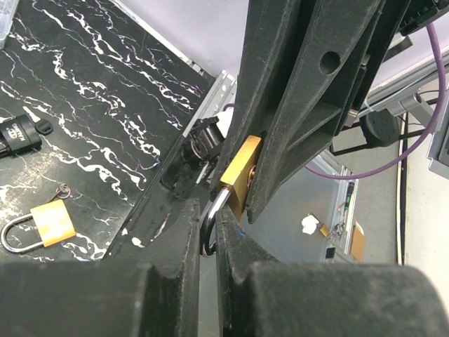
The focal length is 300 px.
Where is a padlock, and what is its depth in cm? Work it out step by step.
Location: (50, 217)
Endpoints: (29, 214), (42, 246)
Span in the image = √((42 - 29)² + (246 - 214)²) = 35 px
Physical span ≈ 5.7 cm
Depth = focal length · physical span / span in the image = 300 · 5.7 / 35 = 48.9 cm
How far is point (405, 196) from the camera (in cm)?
260.8
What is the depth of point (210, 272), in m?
0.628
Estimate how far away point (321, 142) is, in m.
0.176
